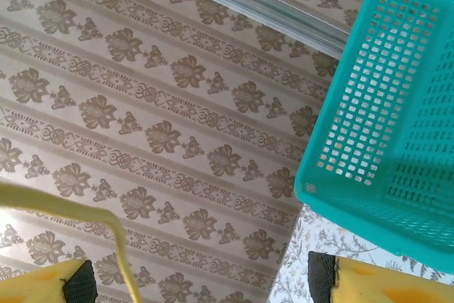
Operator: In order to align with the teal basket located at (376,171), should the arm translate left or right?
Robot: right
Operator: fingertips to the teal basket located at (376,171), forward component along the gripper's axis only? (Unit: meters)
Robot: 0.291 metres
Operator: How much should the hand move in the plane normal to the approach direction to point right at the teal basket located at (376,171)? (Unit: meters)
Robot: right: 0.235 metres and down: 0.124 metres
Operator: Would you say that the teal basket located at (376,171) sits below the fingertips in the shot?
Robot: no
